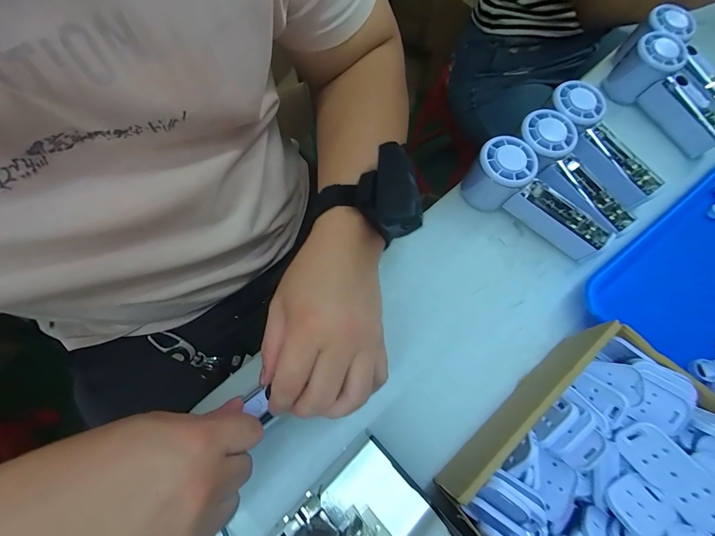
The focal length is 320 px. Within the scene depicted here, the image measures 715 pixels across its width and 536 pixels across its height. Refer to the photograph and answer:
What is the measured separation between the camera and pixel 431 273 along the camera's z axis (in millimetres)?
339

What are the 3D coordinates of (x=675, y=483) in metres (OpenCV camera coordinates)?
(0.203, 0.137, 0.204)

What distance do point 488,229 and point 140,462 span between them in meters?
0.350

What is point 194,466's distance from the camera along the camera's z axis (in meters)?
0.172

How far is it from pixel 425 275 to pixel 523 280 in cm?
10.0

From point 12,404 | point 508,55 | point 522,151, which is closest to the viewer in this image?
point 522,151

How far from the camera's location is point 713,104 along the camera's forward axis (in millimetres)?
387

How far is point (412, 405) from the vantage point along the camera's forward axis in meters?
0.285

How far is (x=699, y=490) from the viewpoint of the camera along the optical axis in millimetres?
200

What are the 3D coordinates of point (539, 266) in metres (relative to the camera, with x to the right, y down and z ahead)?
(0.191, -0.001, 0.338)

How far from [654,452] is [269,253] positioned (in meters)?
0.353

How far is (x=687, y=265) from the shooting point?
41.5 centimetres

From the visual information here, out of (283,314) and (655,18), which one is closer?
(283,314)

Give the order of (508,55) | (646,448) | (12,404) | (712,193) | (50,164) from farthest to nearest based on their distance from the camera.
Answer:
1. (12,404)
2. (508,55)
3. (712,193)
4. (646,448)
5. (50,164)

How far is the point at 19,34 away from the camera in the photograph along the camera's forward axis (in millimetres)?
137

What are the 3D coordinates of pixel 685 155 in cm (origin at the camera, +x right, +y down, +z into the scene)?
(40.6, -13.9, 40.3)

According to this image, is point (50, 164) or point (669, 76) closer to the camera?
point (50, 164)

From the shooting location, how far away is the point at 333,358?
0.669 ft

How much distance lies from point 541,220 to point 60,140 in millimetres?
392

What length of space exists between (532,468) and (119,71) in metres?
0.342

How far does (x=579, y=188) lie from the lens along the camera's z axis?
0.334 metres

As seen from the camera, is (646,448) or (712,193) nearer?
(646,448)

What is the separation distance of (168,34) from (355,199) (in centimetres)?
14.5
